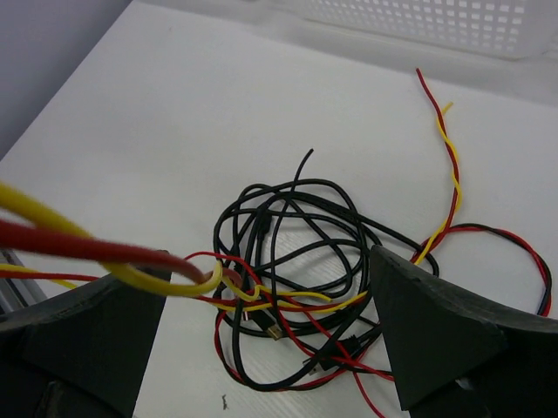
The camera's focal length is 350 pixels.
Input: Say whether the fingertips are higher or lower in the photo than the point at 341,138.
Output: lower
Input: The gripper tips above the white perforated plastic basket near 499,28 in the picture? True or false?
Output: false
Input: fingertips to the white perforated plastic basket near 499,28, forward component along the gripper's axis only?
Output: about 0.223 m
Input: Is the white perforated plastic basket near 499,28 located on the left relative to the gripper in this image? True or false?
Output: false
